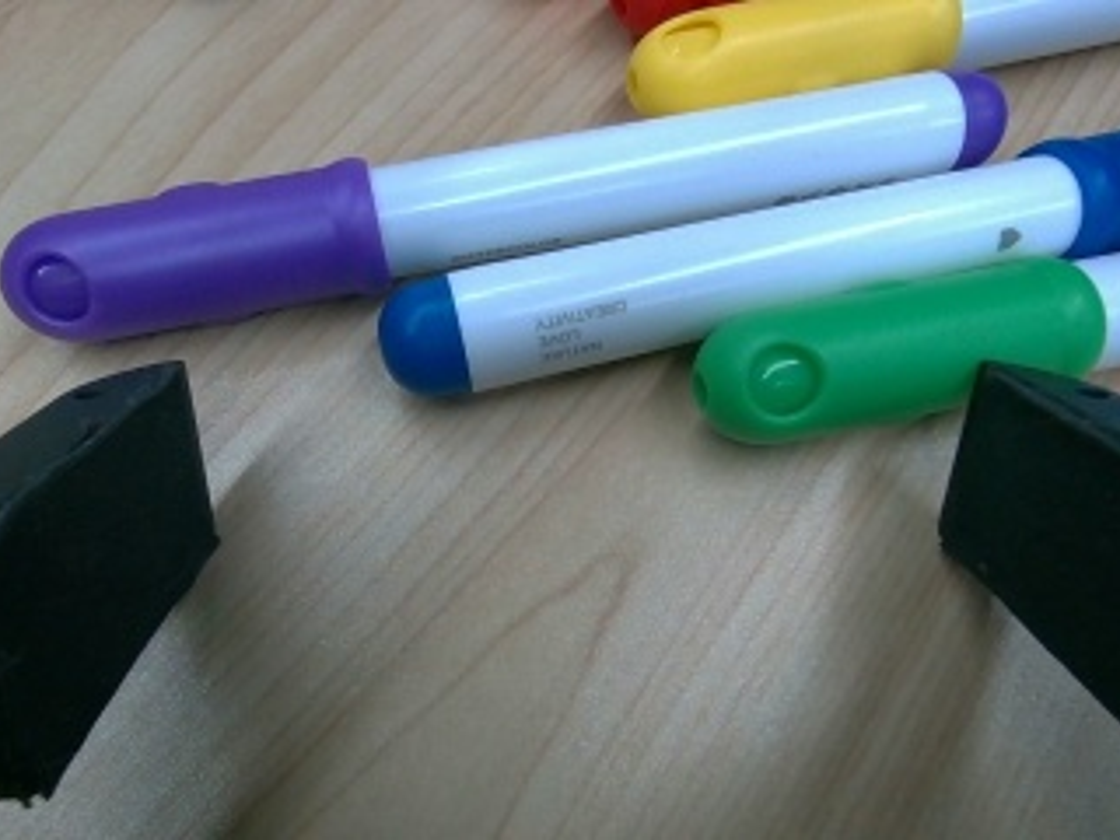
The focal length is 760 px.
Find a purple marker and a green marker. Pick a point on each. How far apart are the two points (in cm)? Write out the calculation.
Purple marker: at (215, 253), depth ≈ 9.4 cm
Green marker: at (852, 358), depth ≈ 8.8 cm
Offset across the image ≈ 7.7 cm
Depth offset = 9.4 − 8.8 = 0.6 cm
Straight-line distance = √(offset across the image² + depth offset²) = √(7.7² + 0.6²) = 7.7 cm
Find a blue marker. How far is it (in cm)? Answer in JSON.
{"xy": [509, 323], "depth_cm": 9.1}
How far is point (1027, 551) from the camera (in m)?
0.075
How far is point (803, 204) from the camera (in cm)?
9.9
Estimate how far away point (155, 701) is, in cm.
8.8
